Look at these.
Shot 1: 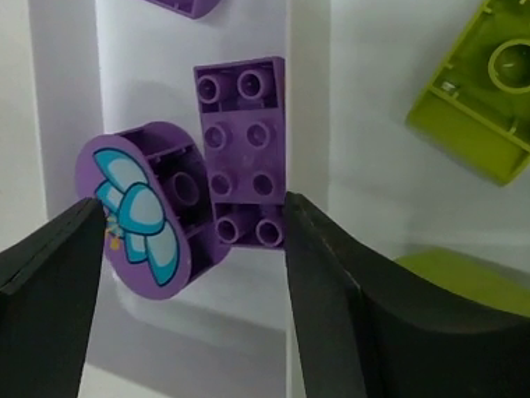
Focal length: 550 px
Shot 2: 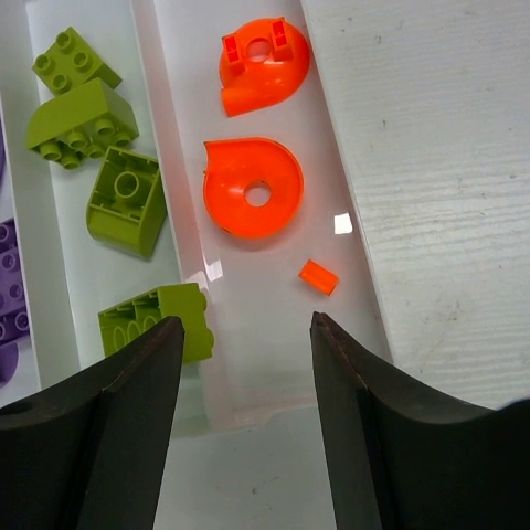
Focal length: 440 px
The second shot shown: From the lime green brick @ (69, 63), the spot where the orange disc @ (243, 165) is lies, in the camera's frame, 0.09 m right, 0.06 m down and 0.02 m back.
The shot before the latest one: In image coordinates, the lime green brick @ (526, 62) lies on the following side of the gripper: right.
